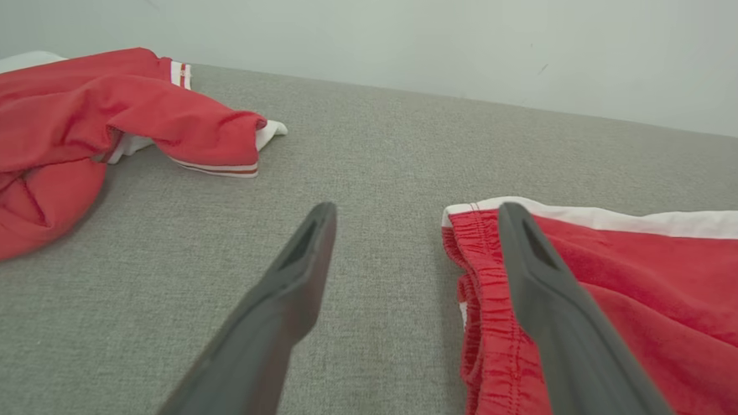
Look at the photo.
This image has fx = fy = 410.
Query: In this picture, how far from the camera is point <462, 323>?
Result: 21.6 cm
Query: What's the camera depth reading for point <272, 206>?
Result: 26.0 cm
Query: Is it the case that point <489, 345> is closer to the camera than point <32, 223>? (Y/N)
Result: Y
Query: Between point <272, 206> and point <462, 323>, how far is it?
Result: 13.2 cm
